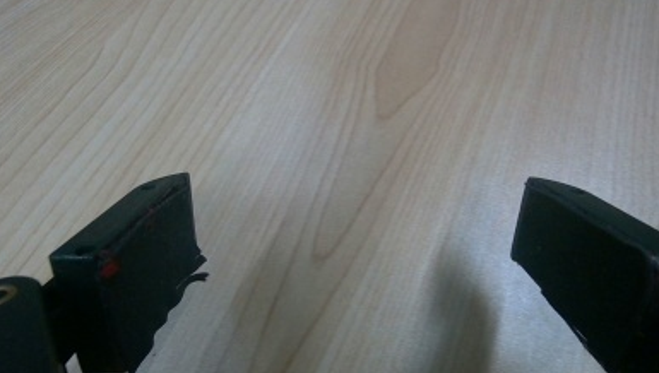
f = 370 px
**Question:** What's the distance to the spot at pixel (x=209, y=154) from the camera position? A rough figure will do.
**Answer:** Estimated at 14 centimeters.

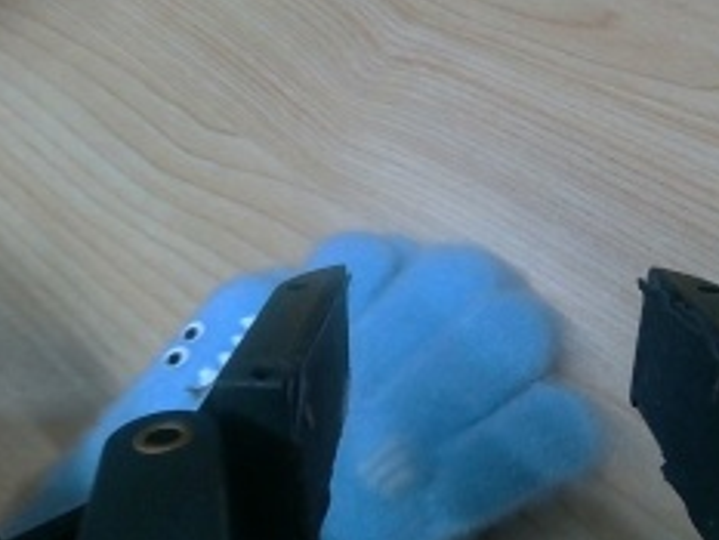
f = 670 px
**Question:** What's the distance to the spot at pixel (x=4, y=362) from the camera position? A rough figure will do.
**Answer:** Estimated at 18 centimeters.

